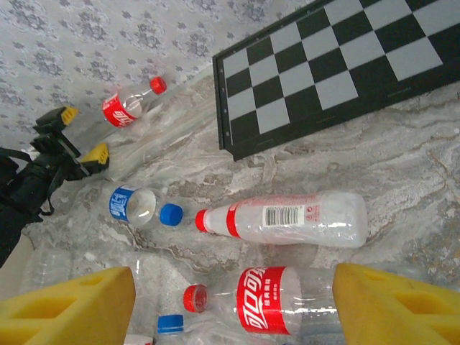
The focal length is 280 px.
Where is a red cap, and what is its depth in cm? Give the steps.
Position in the image: (195, 295)
Endpoints: (183, 298), (207, 298)
Size in pixels = 207 - 183 = 24 px
True size: about 2.7 cm
Depth = focal length * true size / size in pixels = 280 * 2.7 / 24 = 31.5 cm
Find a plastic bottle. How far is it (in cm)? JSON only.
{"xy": [326, 218], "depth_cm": 25.2}
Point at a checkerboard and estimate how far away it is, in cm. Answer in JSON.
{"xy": [339, 60], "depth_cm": 33.2}
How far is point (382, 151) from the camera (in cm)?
31.0
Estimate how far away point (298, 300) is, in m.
0.246
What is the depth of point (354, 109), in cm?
31.9
